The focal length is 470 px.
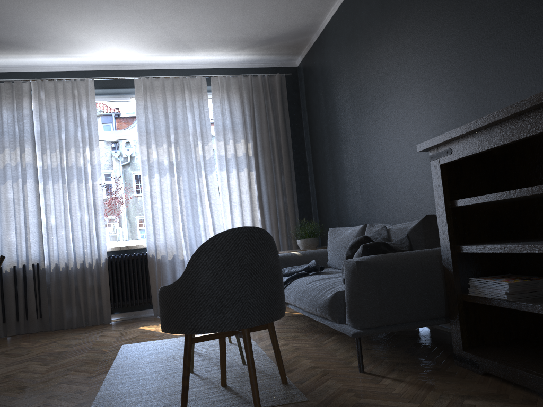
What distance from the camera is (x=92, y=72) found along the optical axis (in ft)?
18.2

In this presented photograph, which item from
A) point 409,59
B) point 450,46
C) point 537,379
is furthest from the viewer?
point 409,59

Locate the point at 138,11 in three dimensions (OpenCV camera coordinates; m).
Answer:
(-1.25, -1.88, 4.43)

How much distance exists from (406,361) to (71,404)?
5.87ft

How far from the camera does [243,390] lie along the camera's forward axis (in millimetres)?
2354

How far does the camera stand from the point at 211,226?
5.52m

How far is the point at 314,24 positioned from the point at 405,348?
3.60 metres

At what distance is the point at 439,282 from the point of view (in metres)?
2.51

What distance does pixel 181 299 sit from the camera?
2.12 meters

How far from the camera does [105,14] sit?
441cm

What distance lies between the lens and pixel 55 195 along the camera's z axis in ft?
16.9

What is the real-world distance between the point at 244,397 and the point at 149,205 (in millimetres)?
3534

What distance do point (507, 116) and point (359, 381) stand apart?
4.57ft

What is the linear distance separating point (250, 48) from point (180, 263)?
8.66ft

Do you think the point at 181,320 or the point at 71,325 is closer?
the point at 181,320

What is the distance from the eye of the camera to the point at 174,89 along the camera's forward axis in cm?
556

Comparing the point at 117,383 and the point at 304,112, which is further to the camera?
the point at 304,112

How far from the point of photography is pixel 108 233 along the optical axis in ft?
17.8

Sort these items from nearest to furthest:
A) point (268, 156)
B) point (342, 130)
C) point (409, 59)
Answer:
point (409, 59) → point (342, 130) → point (268, 156)

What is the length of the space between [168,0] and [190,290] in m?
3.21

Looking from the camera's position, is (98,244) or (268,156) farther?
(268,156)

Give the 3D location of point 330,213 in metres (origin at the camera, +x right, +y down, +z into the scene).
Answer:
(0.67, 0.03, 5.35)

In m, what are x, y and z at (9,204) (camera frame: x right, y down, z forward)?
(-2.85, -0.07, 5.13)
